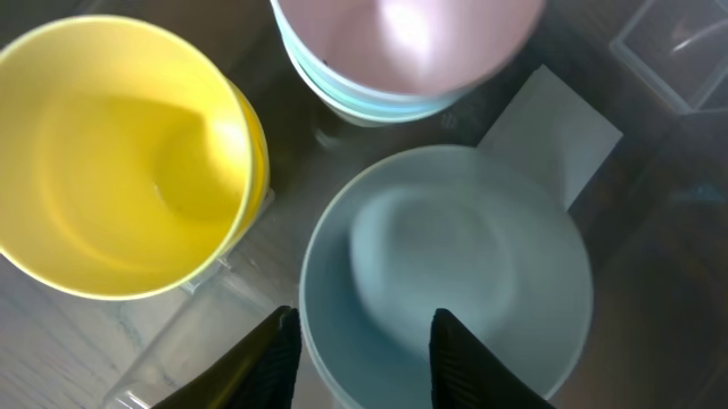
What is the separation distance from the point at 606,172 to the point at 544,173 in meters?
0.04

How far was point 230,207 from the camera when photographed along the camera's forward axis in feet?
0.60

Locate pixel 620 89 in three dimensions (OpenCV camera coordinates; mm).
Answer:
(166, -73, 234)

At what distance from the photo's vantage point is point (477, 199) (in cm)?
22.6

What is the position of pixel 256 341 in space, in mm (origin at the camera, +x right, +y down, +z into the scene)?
(-21, 29, 76)

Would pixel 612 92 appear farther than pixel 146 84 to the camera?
Yes

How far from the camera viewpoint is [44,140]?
0.384ft

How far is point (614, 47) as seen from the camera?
23.2 centimetres

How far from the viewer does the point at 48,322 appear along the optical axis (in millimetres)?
207

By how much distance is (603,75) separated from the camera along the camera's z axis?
233 millimetres

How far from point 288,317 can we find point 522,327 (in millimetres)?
193

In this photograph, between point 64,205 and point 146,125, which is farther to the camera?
point 146,125

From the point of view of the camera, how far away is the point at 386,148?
221 mm

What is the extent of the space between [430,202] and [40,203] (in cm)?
18.0

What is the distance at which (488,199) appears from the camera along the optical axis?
22.6cm

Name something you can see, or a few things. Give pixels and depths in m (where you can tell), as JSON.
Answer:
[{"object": "yellow cup", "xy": [115, 160], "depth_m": 0.149}, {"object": "pink cup", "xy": [410, 35]}, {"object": "pale blue cup", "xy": [455, 273], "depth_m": 0.228}]

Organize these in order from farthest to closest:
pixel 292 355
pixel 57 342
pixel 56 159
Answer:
pixel 57 342 → pixel 56 159 → pixel 292 355

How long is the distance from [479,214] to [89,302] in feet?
0.77
